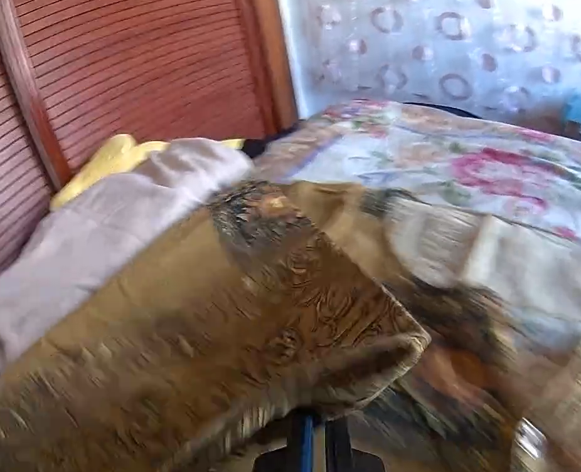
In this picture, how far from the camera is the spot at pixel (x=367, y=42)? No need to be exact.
Measured from the camera, the spot at pixel (x=367, y=42) is 1.79 m away.
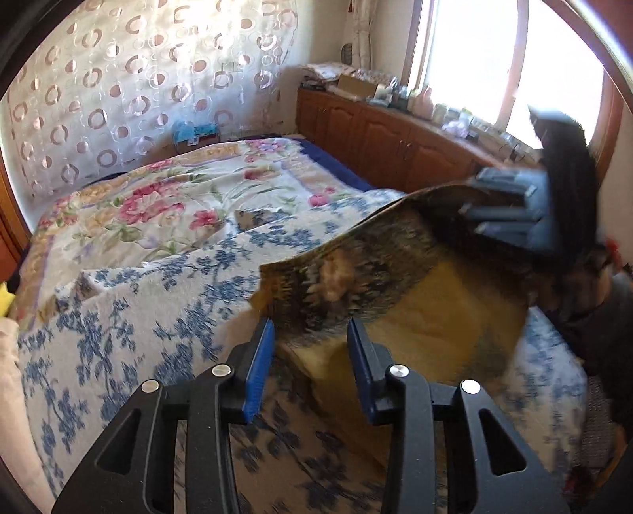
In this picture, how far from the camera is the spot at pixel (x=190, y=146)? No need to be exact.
Measured from the camera, the spot at pixel (x=190, y=146) is 1.34 m away.
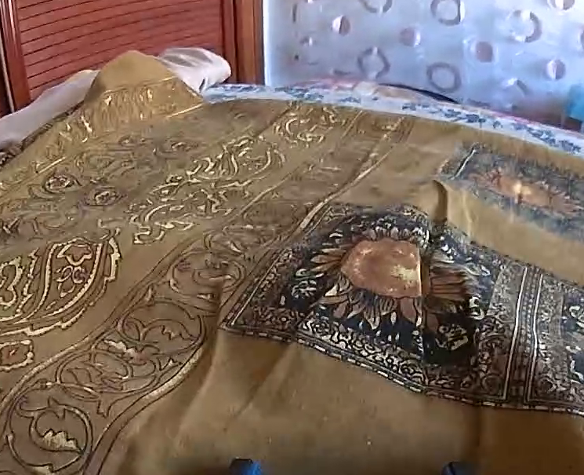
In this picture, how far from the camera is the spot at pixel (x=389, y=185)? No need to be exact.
Measured from the camera, the spot at pixel (x=389, y=185) is 0.25 m away.
